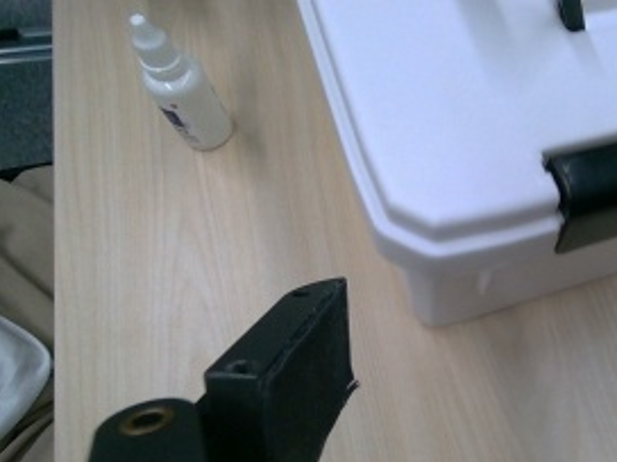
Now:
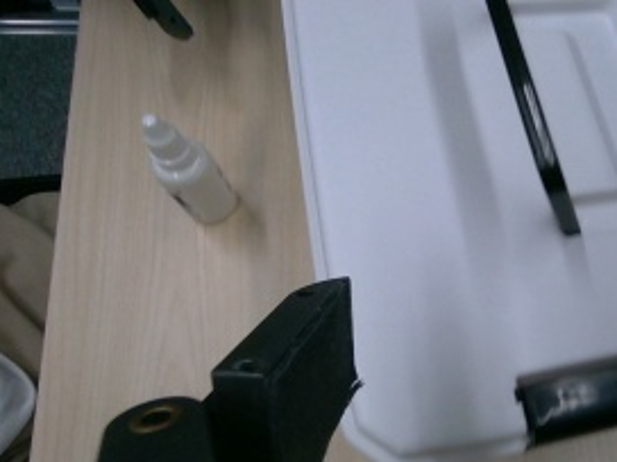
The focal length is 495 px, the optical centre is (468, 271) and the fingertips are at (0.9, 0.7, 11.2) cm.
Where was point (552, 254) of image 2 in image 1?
[559, 49]
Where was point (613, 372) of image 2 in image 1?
out of view
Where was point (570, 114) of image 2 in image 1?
out of view
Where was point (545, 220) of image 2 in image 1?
[549, 18]
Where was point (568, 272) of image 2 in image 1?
[577, 63]
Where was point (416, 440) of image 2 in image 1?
[449, 210]
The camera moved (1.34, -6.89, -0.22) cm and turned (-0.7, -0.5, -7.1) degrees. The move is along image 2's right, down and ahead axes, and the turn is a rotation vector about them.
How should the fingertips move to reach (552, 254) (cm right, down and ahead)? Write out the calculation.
In image 1: (559, 49)
Lens distortion: small
Without the rotation = (559, 49) rotated by (0.7, 0.5, 7.1) degrees = (591, 55)
Disparity in y = 55 - 254 = -199 px
Pixels from centre = 55 - 271 = -216 px
Depth = (focal length × move down - pixels from centre × move ahead) / disparity = (495 × (-6.89) - (-216) × (-0.22)) / (-199) = (-3410.55 - 47.52) / (-199) = -3458.07 / (-199) = 17.4 cm
Right of the camera = (x - centre x) × depth / focal length = (552 - 468) × 17.4 / 495 = 3.0 cm
Down from the camera = (y - centre y) × depth / focal length = (254 - 271) × 17.4 / 495 = -0.6 cm
From the fingertips = (right, down, depth) - fingertips = (3.0, -0.6, 17.4) - (0.9, 0.7, 11.2) = (2.1, -1.3, 6.2) cm
Between the fingers? no
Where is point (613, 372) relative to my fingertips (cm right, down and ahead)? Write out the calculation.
In image 1: out of view, so can't triangulate
Depth ≈ 15.8 cm
Right of the camera = (x - centre x) × depth / focal length = (613 - 468) × 15.8 / 495 = 4.6 cm
Down from the camera = (y - centre y) × depth / focal length = (372 - 271) × 15.8 / 495 = 3.2 cm
From the fingertips = (right, down, depth) - fingertips = (4.6, 3.2, 15.8) - (0.9, 0.7, 11.2) = (3.7, 2.5, 4.6) cm
Between the fingers? no
